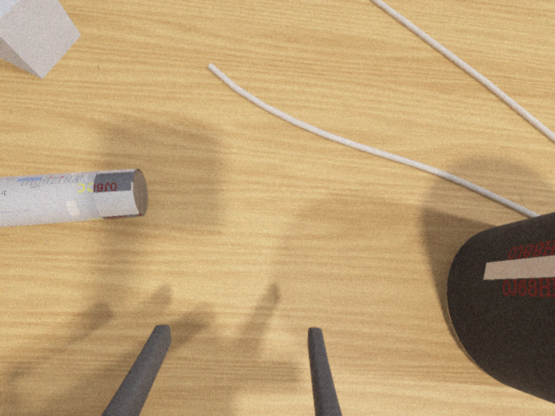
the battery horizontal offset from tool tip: 7.0 cm left
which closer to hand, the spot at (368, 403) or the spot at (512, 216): the spot at (368, 403)
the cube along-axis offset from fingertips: 8.6 cm
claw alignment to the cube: 10.1 cm left / 9.3 cm up
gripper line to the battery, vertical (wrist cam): 3.0 cm up
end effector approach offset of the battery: 4.1 cm
